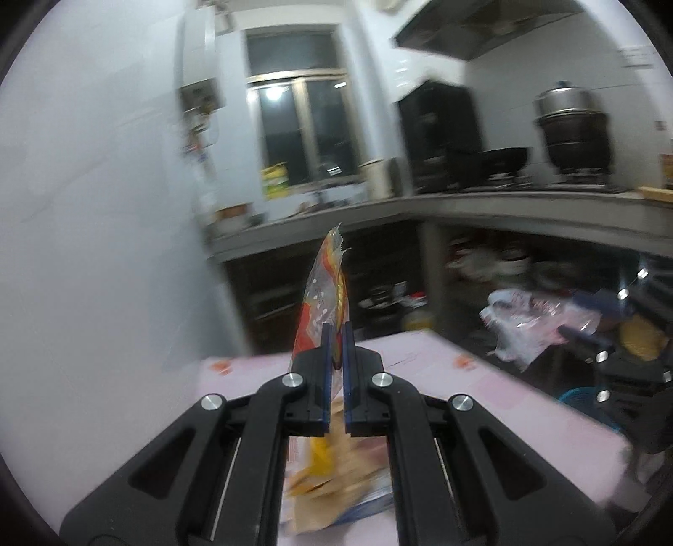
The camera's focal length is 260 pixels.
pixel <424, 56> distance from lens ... 1.178 metres
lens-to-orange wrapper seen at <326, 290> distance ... 0.150 metres
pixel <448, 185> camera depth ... 1.178 metres
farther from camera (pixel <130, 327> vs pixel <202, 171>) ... pixel <202, 171>
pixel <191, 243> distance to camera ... 0.854 metres
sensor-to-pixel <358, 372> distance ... 0.083 metres
